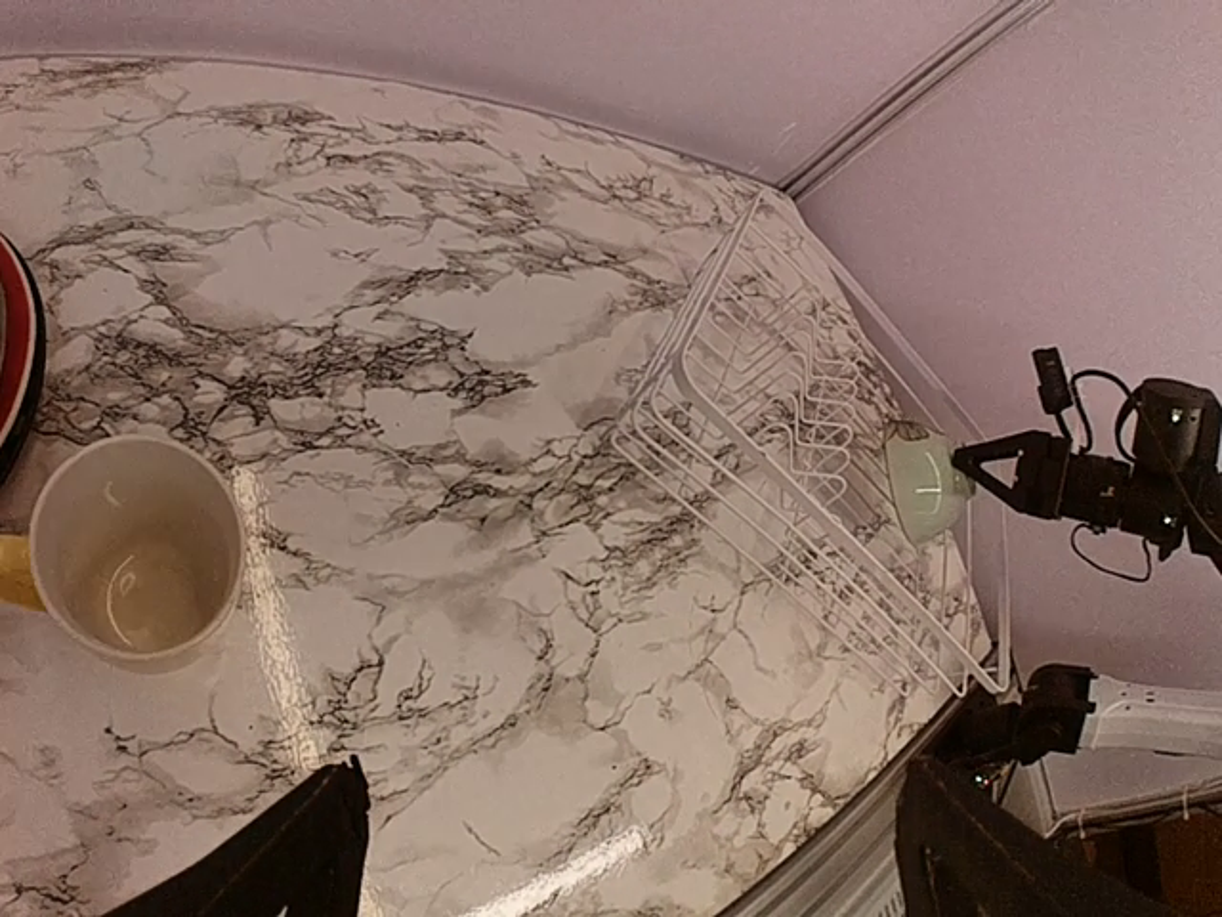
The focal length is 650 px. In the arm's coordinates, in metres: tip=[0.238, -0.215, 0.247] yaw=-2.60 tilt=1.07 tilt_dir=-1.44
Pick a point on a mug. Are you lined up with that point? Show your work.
Mug: pixel (128, 558)
Where the gripper would land if lowered vertically: (333, 780)
Error right in the image: about -0.117 m
Error up in the image: about 0.082 m
Image right, in the arm's axes = (cos(yaw), sin(yaw)) = (cos(-2.60), sin(-2.60)) = (-0.857, -0.516)
Image up, in the arm's axes = (-sin(yaw), cos(yaw)) = (0.516, -0.857)
Move = error right * image right + error up * image up = -0.117 * (-0.857, -0.516) + 0.082 * (0.516, -0.857) = (0.143, -0.010) m
Target = tip + move = (0.238, -0.215) + (0.143, -0.010) = (0.381, -0.225) m
Length of the move = sqrt(0.143^2 + (-0.010)^2) = 0.143 m
Lined up (within 0.02 m)? 0.143 >= 0.02, so no
